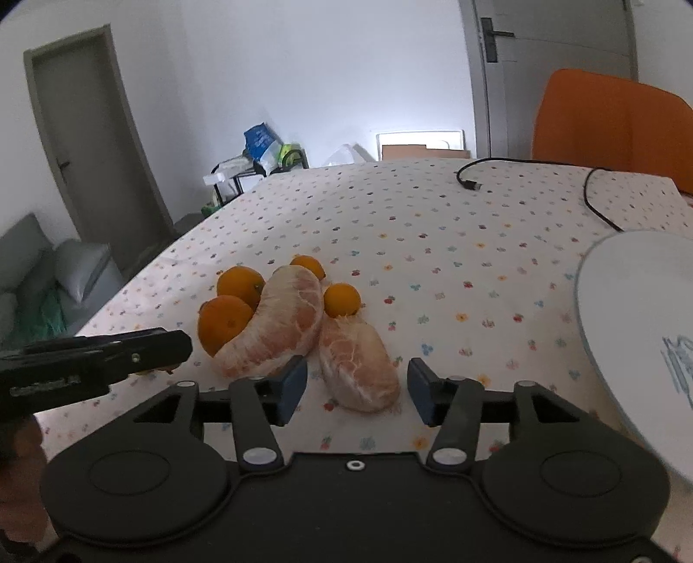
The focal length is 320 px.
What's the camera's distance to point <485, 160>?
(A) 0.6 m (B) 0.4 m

B

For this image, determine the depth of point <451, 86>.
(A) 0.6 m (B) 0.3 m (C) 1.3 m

C

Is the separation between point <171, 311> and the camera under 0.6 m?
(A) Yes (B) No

A

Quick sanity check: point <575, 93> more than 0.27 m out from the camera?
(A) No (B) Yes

B

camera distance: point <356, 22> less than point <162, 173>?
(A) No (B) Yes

B

